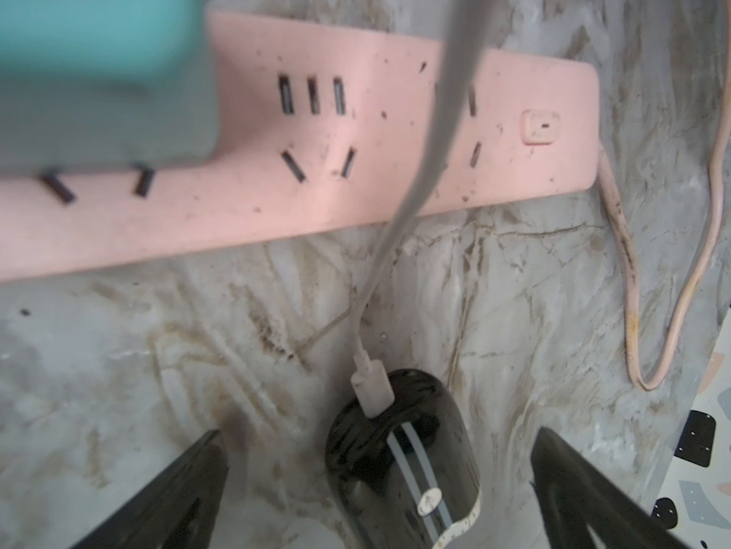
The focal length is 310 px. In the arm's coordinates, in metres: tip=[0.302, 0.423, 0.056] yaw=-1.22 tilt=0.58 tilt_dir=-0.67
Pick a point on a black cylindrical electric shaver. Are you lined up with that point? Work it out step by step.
Black cylindrical electric shaver: pixel (404, 464)
Going straight down, the gripper lands at: (353, 408)
Error right in the picture ≈ 0.010 m
Error up in the picture ≈ -0.012 m
Picture right, in the arm's axes = (cos(yaw), sin(yaw)) = (cos(-1.22), sin(-1.22)) = (0.344, -0.939)
Picture up, in the arm's axes = (-sin(yaw), cos(yaw)) = (0.939, 0.344)
Move = error right * picture right + error up * picture up = 0.010 * (0.344, -0.939) + (-0.012) * (0.939, 0.344) = (-0.008, -0.014) m
New position = tip + move = (0.302, 0.423) + (-0.008, -0.014) = (0.294, 0.409) m
Distance to move = sqrt((-0.008)^2 + (-0.014)^2) = 0.016 m
Lined up (within 0.02 m)? 0.016 < 0.02, so yes
